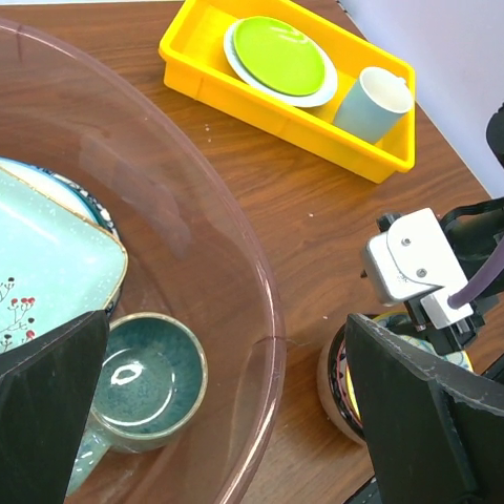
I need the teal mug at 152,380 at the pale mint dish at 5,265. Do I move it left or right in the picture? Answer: left
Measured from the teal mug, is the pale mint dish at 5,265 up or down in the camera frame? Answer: up
